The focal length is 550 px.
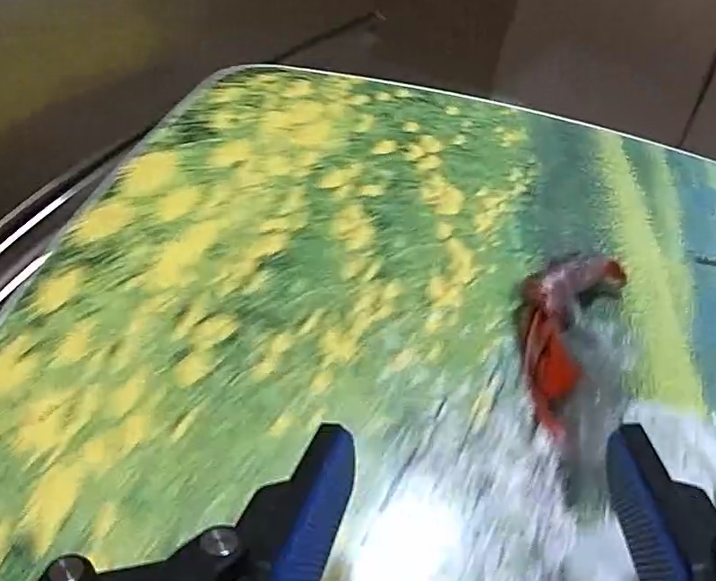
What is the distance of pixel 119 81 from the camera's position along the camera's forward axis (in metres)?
0.338

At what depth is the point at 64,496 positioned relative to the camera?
0.167 metres

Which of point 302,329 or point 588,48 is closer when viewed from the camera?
point 302,329

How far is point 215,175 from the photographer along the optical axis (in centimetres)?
29.4

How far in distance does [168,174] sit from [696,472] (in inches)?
11.65

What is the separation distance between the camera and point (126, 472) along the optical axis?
6.91 inches

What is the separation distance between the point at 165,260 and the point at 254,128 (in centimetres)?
12.0

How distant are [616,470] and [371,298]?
0.144 metres

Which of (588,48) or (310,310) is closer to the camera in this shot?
(310,310)

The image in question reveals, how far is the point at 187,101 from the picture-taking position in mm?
351

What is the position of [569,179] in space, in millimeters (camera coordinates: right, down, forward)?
(125, -68, 309)

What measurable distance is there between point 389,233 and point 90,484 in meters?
0.175

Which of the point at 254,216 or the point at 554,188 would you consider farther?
the point at 554,188

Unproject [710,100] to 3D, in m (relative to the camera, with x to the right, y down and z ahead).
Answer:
(0.719, -0.411, 0.934)

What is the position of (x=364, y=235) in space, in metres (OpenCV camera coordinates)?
(0.003, -0.026, 0.263)

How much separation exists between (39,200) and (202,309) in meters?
0.180

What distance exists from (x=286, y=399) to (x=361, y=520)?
0.175ft

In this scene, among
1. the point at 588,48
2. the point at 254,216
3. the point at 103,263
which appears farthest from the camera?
the point at 588,48

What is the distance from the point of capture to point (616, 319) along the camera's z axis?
0.232 meters

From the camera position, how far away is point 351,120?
0.340m

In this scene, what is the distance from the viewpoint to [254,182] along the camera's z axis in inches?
11.42

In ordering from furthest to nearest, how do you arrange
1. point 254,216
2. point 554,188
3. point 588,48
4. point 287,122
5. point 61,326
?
point 588,48 > point 287,122 > point 554,188 > point 254,216 > point 61,326

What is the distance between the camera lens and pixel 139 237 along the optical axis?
0.258 m
